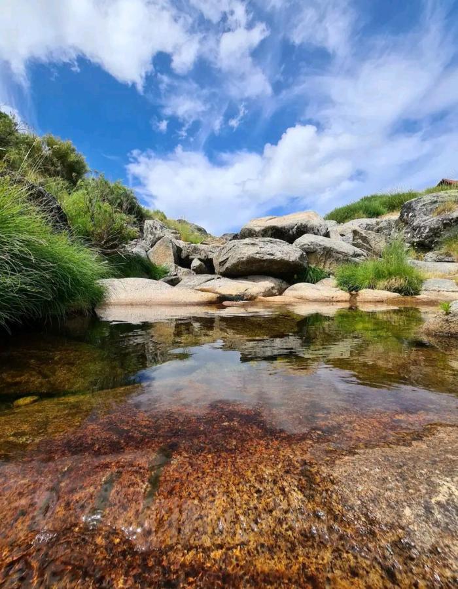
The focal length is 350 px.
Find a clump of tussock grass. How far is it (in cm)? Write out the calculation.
Location: (382, 273)
Edges: (335, 276), (419, 271)
Apparent size = √((419 - 335)² + (276 - 271)²) = 84 px
Physical size ≈ 120.0 cm
Distance = focal length · physical size / apparent size = 350 · 120.0 / 84 = 500.0 cm
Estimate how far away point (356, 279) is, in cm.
506.6
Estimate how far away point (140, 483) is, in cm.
125.7
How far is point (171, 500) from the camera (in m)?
1.228
